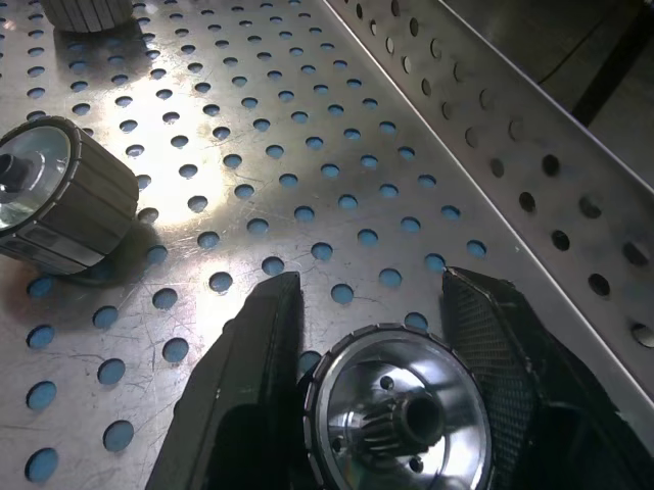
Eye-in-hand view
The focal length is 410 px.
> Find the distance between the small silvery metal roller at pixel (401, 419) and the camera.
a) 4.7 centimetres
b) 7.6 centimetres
b) 7.6 centimetres
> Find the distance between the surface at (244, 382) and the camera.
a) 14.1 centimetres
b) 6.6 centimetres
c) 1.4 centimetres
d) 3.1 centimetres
b) 6.6 centimetres
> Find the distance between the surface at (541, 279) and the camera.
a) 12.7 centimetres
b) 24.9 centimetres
a) 12.7 centimetres
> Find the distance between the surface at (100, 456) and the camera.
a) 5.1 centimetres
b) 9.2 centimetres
b) 9.2 centimetres
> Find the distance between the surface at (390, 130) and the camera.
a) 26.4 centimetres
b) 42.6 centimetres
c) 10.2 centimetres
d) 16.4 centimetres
d) 16.4 centimetres
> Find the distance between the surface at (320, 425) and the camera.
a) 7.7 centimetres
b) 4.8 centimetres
a) 7.7 centimetres
